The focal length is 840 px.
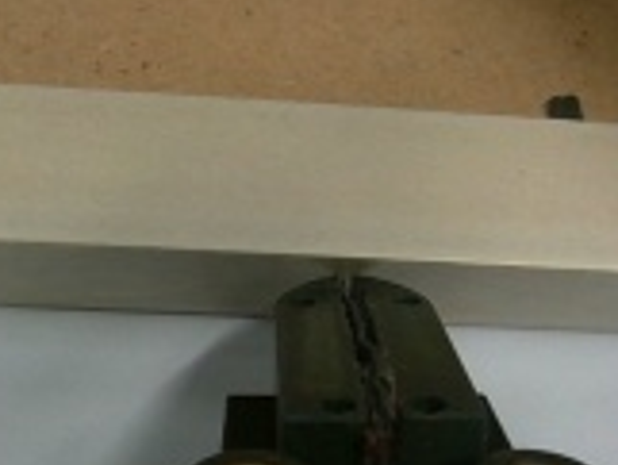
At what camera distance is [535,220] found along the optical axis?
133 millimetres

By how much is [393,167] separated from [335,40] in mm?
50

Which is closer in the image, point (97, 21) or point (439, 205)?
point (439, 205)

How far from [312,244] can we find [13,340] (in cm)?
6.2

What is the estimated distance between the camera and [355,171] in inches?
5.38

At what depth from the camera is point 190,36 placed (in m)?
0.174

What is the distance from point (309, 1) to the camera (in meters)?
0.183

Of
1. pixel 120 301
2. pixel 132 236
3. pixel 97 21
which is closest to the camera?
pixel 132 236

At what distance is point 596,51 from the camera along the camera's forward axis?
0.184 meters

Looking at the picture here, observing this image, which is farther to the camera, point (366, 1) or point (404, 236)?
point (366, 1)

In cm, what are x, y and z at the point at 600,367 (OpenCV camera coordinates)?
(5.6, 2.6, 16.0)

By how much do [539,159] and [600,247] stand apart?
0.82 inches

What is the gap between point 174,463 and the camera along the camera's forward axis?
0.133 metres

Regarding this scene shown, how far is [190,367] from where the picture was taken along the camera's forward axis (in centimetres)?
14.2

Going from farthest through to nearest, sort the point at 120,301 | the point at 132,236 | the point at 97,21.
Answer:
1. the point at 97,21
2. the point at 120,301
3. the point at 132,236

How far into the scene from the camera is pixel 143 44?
172 mm

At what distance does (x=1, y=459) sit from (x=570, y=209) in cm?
10.4

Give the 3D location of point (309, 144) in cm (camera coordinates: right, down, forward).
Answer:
(0.0, -1.4, 14.0)

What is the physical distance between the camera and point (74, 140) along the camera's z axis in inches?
5.16

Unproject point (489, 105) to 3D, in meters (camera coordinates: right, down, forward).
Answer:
(0.036, -0.025, 0.173)

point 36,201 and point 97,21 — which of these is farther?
point 97,21
